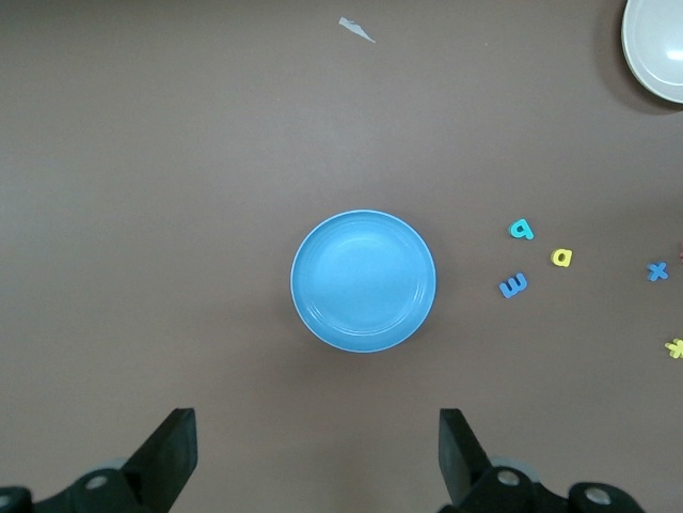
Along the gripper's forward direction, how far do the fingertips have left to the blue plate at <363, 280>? About 419 mm
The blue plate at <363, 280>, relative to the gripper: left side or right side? Right
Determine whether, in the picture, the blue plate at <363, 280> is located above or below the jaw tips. Above
